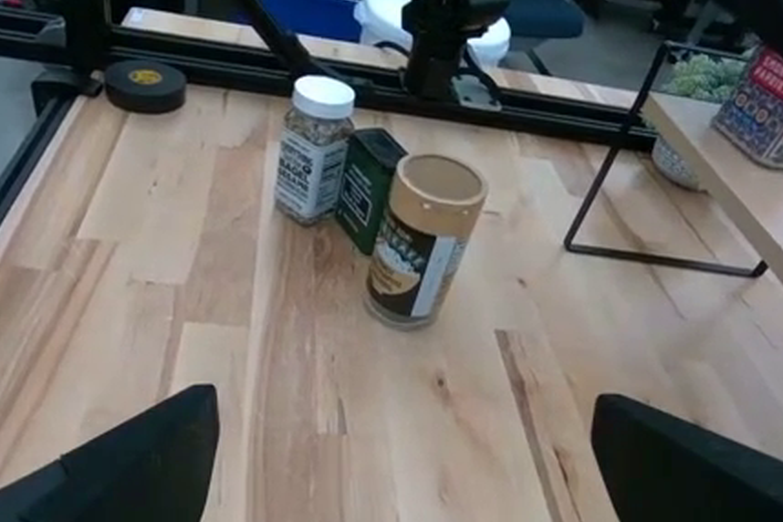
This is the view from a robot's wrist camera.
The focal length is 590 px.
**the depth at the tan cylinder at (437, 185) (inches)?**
roughly 14.5 inches

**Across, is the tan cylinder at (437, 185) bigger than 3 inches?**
no

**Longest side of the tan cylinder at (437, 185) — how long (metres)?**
roughly 0.118 metres

